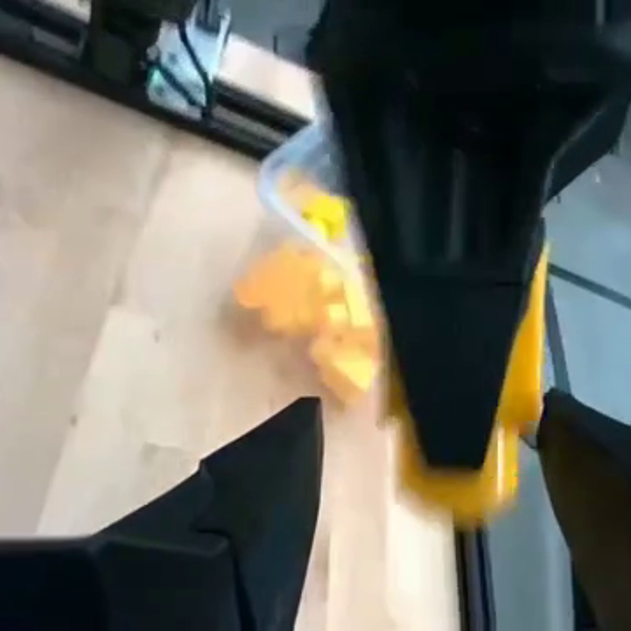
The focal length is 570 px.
Side offset from my fingertips to the block @ x=465, y=489? 0.7 cm right
My hand camera: how far up or down to the block @ x=465, y=489 from my aim? 1.3 cm down
